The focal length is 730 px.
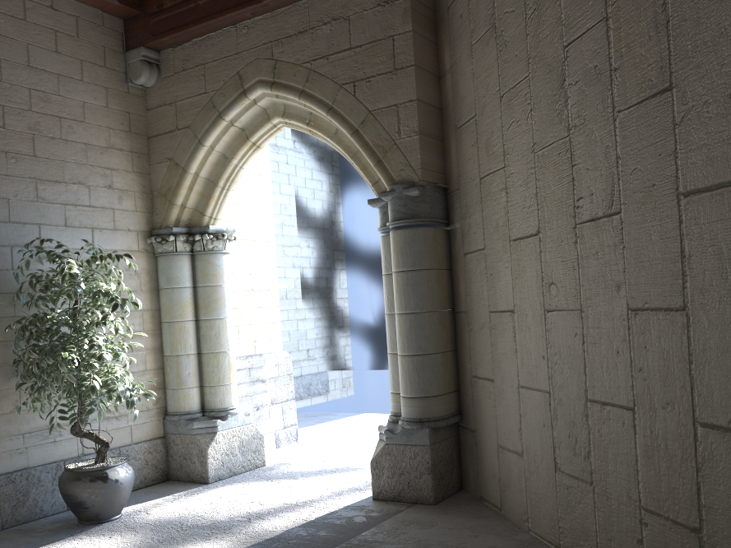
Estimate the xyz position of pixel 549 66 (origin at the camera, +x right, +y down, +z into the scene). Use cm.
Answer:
(74, -83, 295)

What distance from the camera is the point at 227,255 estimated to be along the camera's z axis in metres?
5.16

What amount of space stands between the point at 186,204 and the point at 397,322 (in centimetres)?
188

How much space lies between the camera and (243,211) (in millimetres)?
5926

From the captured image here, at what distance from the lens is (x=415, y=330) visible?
396cm

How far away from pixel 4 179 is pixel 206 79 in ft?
4.59

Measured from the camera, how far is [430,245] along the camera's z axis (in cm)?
401

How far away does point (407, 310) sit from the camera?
3984mm

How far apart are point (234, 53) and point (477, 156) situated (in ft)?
6.17

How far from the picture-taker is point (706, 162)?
206 cm

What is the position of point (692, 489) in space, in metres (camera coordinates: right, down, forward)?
(0.99, 0.66, 2.16)

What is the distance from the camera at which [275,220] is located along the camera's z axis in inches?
366

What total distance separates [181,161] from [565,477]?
3301 millimetres

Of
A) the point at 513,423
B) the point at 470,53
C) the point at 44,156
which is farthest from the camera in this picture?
the point at 44,156

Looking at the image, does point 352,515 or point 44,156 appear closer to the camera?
point 352,515

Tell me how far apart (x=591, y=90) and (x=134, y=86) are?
3.47 m

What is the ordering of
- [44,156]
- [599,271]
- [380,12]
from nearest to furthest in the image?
[599,271]
[380,12]
[44,156]

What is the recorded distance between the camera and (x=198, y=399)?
16.5 feet

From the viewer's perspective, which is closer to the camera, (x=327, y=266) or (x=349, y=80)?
(x=349, y=80)

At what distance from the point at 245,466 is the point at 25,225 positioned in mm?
2141

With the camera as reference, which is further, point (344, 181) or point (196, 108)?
point (344, 181)

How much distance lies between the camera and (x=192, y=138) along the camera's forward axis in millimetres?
4926

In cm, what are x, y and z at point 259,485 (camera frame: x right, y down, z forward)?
(-69, 137, 465)
